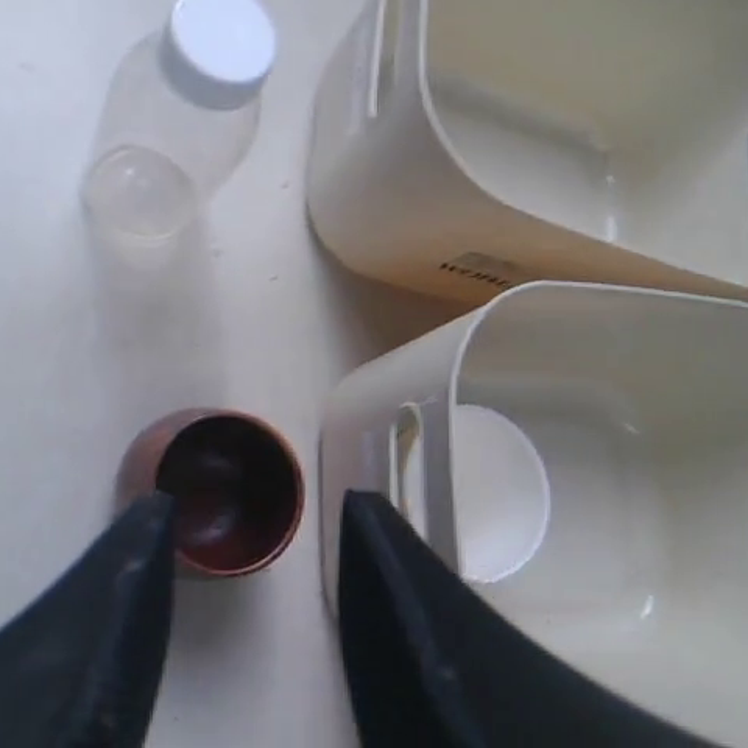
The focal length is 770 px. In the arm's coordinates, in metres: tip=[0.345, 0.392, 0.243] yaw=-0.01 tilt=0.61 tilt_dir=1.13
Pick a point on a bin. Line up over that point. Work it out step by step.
Bin: at (568, 437)
Where the gripper would land: (99, 507)
Error right in the image ≈ 0.272 m
Error up in the image ≈ 0.044 m
Image right, in the arm's axes = (cos(yaw), sin(yaw)) = (cos(-0.01), sin(-0.01)) = (1.000, -0.010)
Image up, in the arm's axes = (-sin(yaw), cos(yaw)) = (0.010, 1.000)
Move = error right × image right + error up × image up = 0.272 × (1.000, -0.010) + 0.044 × (0.010, 1.000) = (0.272, 0.041) m
Goal = tip + move = (0.345, 0.392) + (0.272, 0.041) = (0.617, 0.433) m
Distance to move = √(0.272² + 0.041²) = 0.275 m
Lined up before moving (within 0.02 m)? 0.275 ≥ 0.02, so no
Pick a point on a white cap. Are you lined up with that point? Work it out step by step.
White cap: at (217, 50)
Where the gripper would land: (99, 507)
Error right in the image ≈ 0.016 m
Error up in the image ≈ 0.154 m
Image right, in the arm's axes = (cos(yaw), sin(yaw)) = (cos(-0.01), sin(-0.01)) = (1.000, -0.010)
Image up, in the arm's axes = (-sin(yaw), cos(yaw)) = (0.010, 1.000)
Move = error right × image right + error up × image up = 0.016 × (1.000, -0.010) + 0.154 × (0.010, 1.000) = (0.018, 0.154) m
Goal = tip + move = (0.345, 0.392) + (0.018, 0.154) = (0.363, 0.546) m
Distance to move = √(0.018² + 0.154²) = 0.155 m
Lined up (within 0.02 m)? 0.155 ≥ 0.02, so no
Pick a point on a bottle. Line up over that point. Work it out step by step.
Bottle: at (183, 105)
Where the gripper would land: (99, 507)
Error right in the image ≈ 0.010 m
Error up in the image ≈ 0.144 m
Image right, in the arm's axes = (cos(yaw), sin(yaw)) = (cos(-0.01), sin(-0.01)) = (1.000, -0.010)
Image up, in the arm's axes = (-sin(yaw), cos(yaw)) = (0.010, 1.000)
Move = error right × image right + error up × image up = 0.010 × (1.000, -0.010) + 0.144 × (0.010, 1.000) = (0.011, 0.144) m
Goal = tip + move = (0.345, 0.392) + (0.011, 0.144) = (0.356, 0.536) m
Distance to move = √(0.011² + 0.144²) = 0.144 m
Lined up before moving (within 0.02 m)? 0.144 ≥ 0.02, so no
